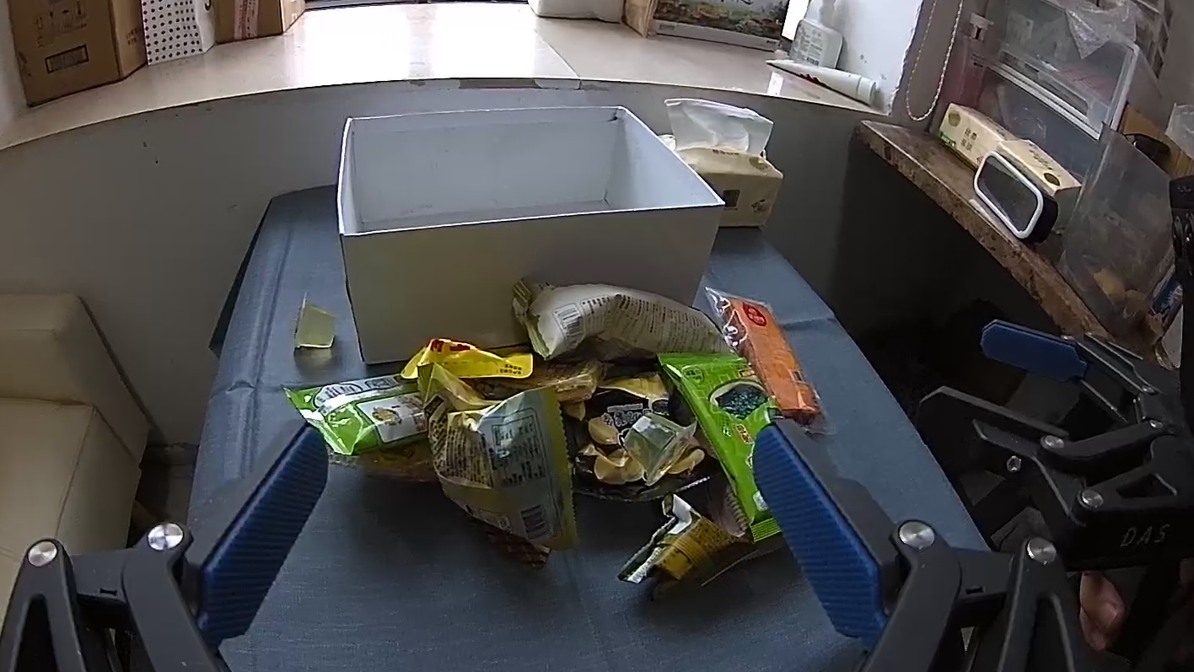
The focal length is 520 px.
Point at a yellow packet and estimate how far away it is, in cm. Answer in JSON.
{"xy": [461, 358], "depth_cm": 30.1}
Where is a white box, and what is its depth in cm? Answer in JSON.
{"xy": [452, 206], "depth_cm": 54.7}
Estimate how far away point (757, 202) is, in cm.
56.9
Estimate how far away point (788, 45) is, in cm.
96.3
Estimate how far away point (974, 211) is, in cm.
49.4
